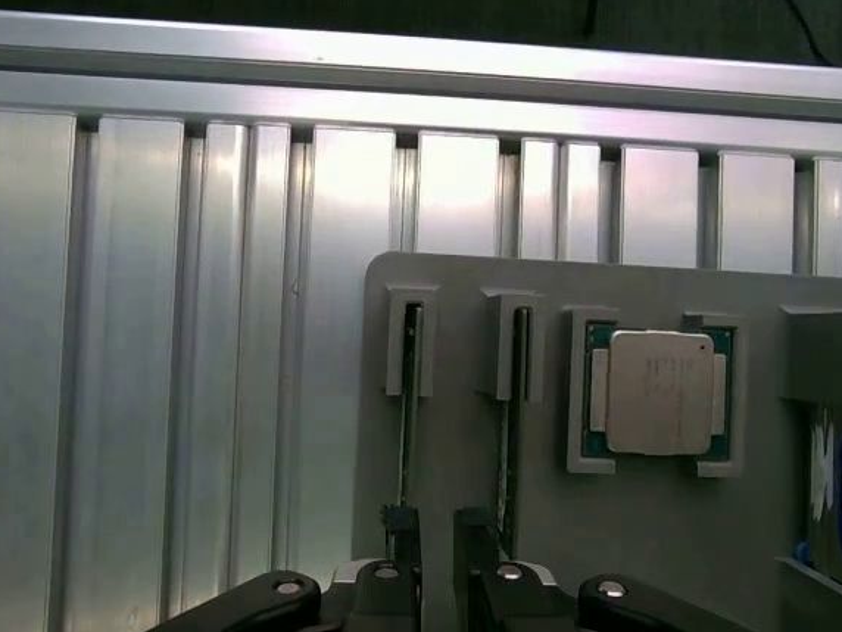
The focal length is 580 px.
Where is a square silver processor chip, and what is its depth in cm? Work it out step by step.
Pixel: (660, 413)
Endpoints: (657, 454), (662, 332)
Size in the image = √((662 − 657)² + (454 − 332)²) = 122 px
Real size ≈ 4.3 cm
Depth = focal length × real size / size in the image = 580 × 4.3 / 122 = 20.4 cm
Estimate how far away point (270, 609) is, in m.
0.094
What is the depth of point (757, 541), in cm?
21.5
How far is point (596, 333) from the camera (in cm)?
20.5
